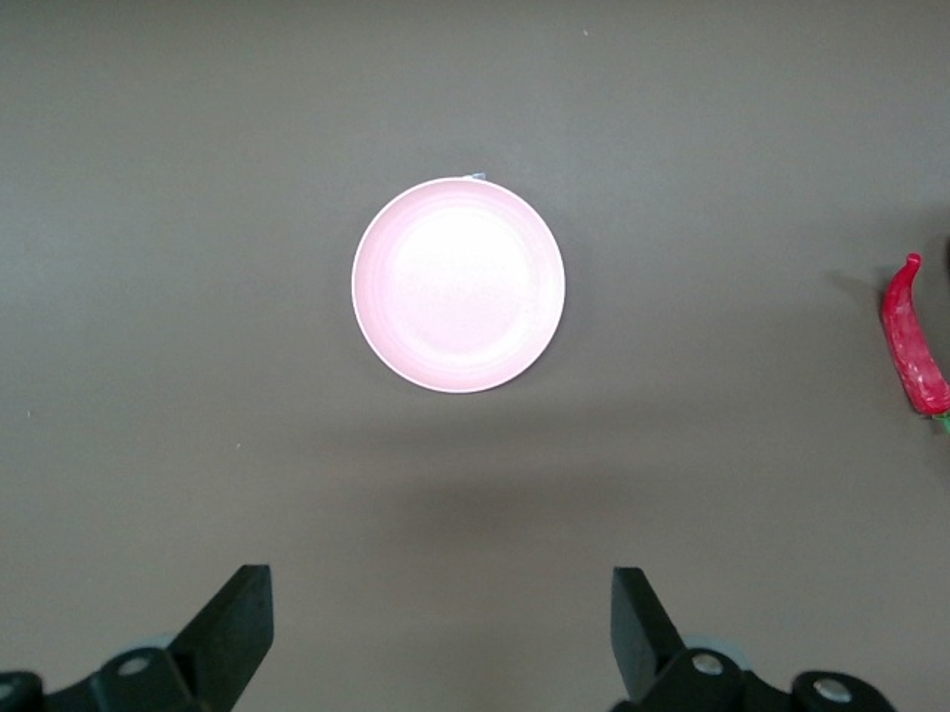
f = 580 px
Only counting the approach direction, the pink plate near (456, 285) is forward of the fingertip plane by 15 inches.
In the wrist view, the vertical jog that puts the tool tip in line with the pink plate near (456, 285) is 4 inches up.
